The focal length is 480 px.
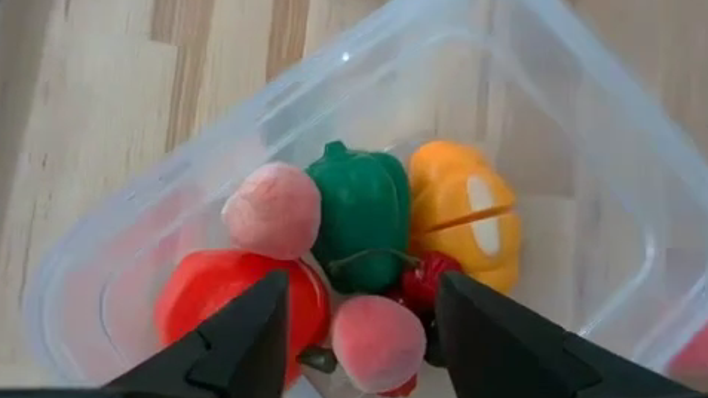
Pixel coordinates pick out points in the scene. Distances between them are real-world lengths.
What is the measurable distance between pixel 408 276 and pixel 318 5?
0.136m

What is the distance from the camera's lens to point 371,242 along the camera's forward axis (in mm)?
172

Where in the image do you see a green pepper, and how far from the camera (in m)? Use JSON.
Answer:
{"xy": [358, 207], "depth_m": 0.171}

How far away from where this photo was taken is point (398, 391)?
17.9 cm

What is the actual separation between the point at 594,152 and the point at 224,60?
178mm

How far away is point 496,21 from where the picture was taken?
0.784ft

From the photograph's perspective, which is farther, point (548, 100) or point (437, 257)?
point (548, 100)

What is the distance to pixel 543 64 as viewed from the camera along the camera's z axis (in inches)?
9.36

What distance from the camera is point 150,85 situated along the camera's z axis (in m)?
0.211

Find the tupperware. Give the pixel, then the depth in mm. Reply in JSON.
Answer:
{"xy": [682, 222], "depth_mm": 230}

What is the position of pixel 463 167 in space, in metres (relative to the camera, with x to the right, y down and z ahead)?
(0.043, -0.012, 0.191)

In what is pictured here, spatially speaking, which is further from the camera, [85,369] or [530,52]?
[530,52]

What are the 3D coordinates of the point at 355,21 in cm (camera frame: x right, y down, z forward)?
(0.0, -8.4, 22.9)

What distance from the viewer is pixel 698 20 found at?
0.835 ft

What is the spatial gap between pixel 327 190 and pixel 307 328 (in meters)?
0.048

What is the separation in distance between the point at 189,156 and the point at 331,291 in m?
0.089

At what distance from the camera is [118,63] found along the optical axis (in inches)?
8.34

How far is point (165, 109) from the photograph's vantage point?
0.689 feet
